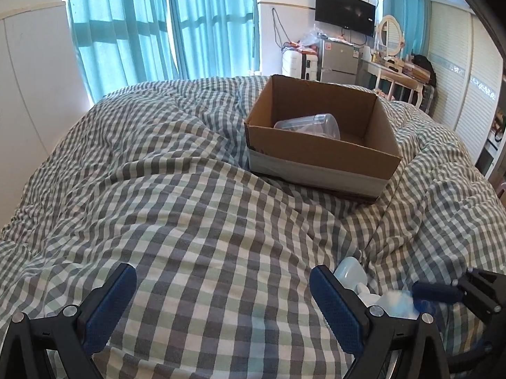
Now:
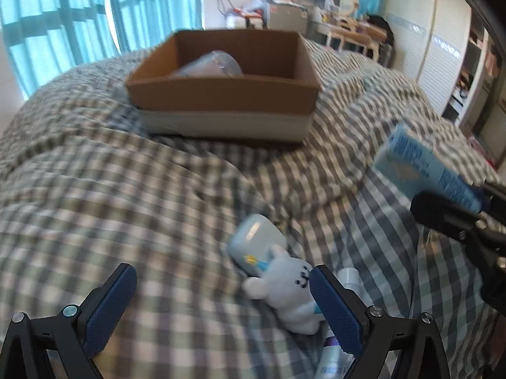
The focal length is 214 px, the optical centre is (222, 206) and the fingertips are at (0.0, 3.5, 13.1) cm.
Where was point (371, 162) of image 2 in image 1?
[425, 219]
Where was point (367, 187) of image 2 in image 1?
[421, 239]
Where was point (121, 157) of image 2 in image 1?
[256, 197]
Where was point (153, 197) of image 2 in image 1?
[285, 236]
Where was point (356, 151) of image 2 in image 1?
[415, 209]
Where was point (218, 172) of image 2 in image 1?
[321, 219]
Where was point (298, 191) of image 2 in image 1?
[375, 240]
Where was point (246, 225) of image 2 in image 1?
[343, 264]
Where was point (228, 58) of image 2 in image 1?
[329, 120]
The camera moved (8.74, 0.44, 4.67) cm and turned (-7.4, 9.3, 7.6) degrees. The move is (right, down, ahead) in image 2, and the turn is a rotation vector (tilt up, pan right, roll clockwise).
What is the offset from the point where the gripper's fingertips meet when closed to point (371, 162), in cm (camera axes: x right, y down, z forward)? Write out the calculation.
Same point in image 1: (425, 219)
Lens distortion: too large to triangulate
Depth by eye ≈ 21.4 cm
Right of the camera ≈ 18.5 cm
Down from the camera ≈ -5.4 cm
Offset = (right, down, depth) - fingertips = (18.5, -5.4, 21.4) - (0.0, 3.5, 13.1) = (18.5, -8.9, 8.3) cm
Between the fingers? no
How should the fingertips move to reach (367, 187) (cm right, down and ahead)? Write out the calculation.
Same point in image 1: (421, 239)
Lens distortion: too large to triangulate
Depth by eye ≈ 19.9 cm
Right of the camera ≈ 16.2 cm
Down from the camera ≈ -2.1 cm
Offset = (right, down, depth) - fingertips = (16.2, -2.1, 19.9) - (0.0, 3.5, 13.1) = (16.2, -5.6, 6.8) cm
Between the fingers? no
